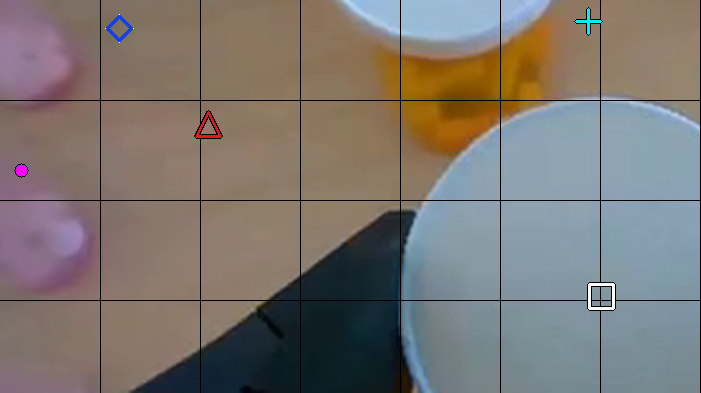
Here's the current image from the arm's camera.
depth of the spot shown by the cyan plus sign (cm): 20.6
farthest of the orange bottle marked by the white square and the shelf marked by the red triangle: shelf
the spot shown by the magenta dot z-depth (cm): 22.4
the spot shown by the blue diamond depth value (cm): 23.6
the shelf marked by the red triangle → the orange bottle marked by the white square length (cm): 15.0
